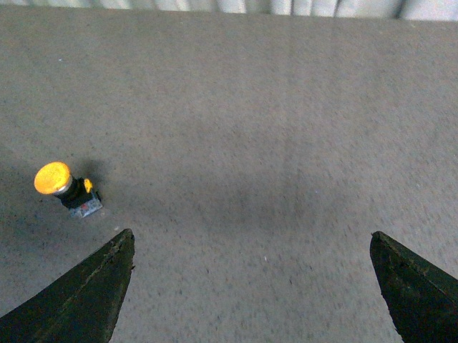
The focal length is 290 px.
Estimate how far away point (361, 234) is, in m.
0.300
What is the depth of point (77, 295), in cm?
6.7
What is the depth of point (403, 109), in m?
0.376
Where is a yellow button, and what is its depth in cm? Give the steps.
Pixel: (53, 176)
Opposite edges: (36, 187), (68, 167)
Apparent size = √((68 - 36)² + (187 - 167)²) = 38 px
Real size ≈ 3.8 cm
Distance = focal length · real size / apparent size = 290 · 3.8 / 38 = 29.0 cm
